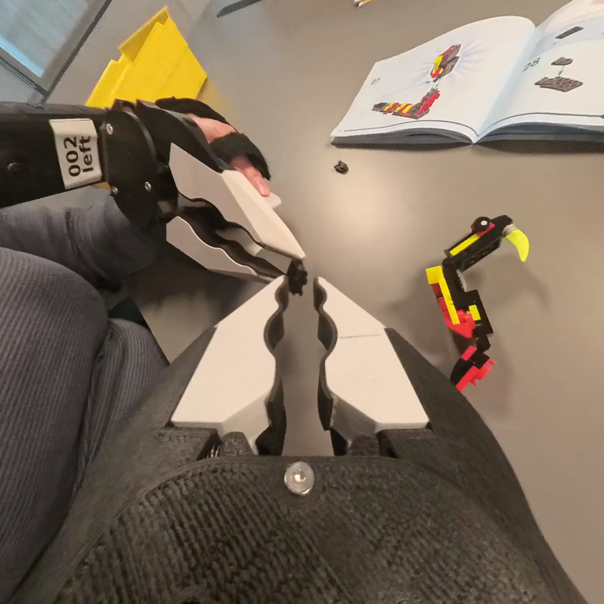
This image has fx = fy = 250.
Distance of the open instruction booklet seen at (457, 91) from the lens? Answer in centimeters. 19.4 centimeters.
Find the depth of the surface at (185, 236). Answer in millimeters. Maybe 176 millimeters.
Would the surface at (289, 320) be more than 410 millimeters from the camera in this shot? No
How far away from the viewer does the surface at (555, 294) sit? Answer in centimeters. Roughly 13.7 centimeters.
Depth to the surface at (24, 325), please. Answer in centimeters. It's roughly 20.6 centimeters from the lens.
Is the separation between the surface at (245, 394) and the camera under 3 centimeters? No
